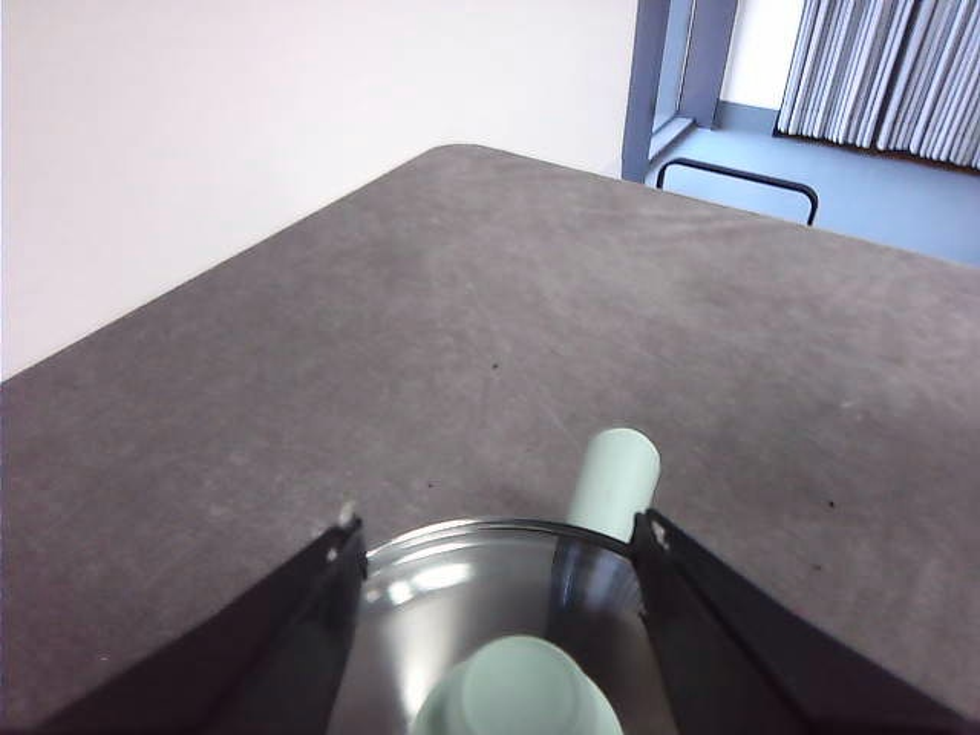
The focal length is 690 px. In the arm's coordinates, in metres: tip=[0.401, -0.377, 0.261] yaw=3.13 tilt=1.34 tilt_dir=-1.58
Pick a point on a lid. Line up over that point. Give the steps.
Lid: at (444, 588)
Where the gripper would land: (508, 635)
Error right in the picture ≈ -0.023 m
Error up in the picture ≈ 0.059 m
Picture right, in the arm's axes = (cos(yaw), sin(yaw)) = (cos(3.13), sin(3.13)) = (-1.000, 0.012)
Picture up, in the arm's axes = (-sin(yaw), cos(yaw)) = (-0.012, -1.000)
Move = error right * picture right + error up * picture up = -0.023 * (-1.000, 0.012) + 0.059 * (-0.012, -1.000) = (0.022, -0.059) m
Target = tip + move = (0.401, -0.377) + (0.022, -0.059) = (0.423, -0.436) m
Length of the move = sqrt(0.022^2 + (-0.059)^2) = 0.063 m
Lined up before the move (within 0.02 m)? 0.063 >= 0.02, so no
